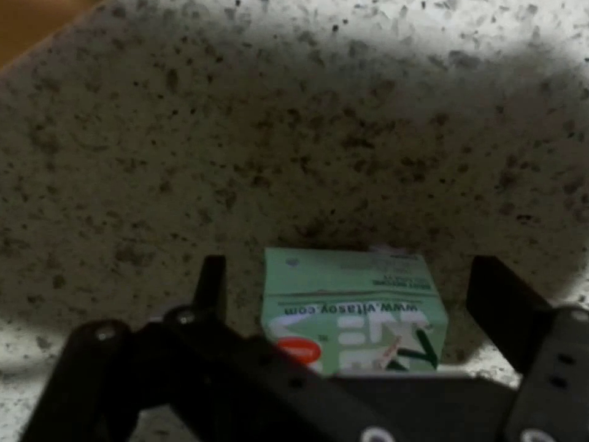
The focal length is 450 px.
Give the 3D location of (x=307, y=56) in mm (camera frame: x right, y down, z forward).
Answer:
(4, -57, 156)

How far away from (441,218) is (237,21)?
10.7 centimetres

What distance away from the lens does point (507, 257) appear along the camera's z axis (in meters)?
0.19

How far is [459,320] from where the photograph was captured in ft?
0.68

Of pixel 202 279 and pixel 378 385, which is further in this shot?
pixel 202 279

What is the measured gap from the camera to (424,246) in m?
0.19

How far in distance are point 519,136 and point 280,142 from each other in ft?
0.28

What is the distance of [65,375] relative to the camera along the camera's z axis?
3.52 inches

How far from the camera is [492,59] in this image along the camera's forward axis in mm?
156

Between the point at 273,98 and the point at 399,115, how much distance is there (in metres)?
0.04

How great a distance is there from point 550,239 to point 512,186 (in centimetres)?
3.0

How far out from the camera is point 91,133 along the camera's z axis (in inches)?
6.58

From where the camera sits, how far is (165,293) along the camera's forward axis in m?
0.20

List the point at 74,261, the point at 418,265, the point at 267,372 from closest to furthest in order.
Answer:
the point at 267,372 → the point at 418,265 → the point at 74,261

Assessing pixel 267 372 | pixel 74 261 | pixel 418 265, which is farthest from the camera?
pixel 74 261

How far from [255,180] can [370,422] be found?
0.382 feet

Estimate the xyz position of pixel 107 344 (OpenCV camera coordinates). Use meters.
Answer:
(-0.043, 0.028, 0.099)

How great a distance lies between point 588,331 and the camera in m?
0.11

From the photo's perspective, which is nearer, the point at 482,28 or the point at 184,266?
the point at 482,28

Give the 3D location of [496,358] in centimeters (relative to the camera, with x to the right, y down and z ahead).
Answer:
(9.3, 6.4, 21.5)

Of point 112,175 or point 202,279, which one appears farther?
point 112,175

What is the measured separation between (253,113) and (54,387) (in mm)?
111

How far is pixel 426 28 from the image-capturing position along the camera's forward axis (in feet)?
0.50
